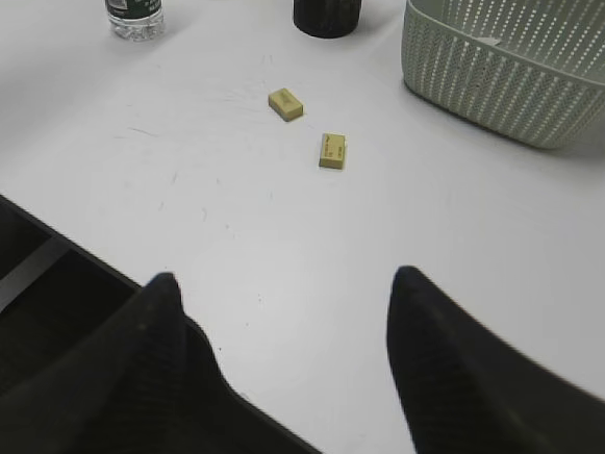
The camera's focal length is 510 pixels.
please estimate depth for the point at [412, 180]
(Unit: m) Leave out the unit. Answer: 0.45
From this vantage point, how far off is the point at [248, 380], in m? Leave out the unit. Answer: 0.34
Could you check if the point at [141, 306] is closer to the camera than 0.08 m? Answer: Nope.
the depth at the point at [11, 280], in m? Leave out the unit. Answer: 1.19
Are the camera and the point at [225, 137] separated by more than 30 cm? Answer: Yep.
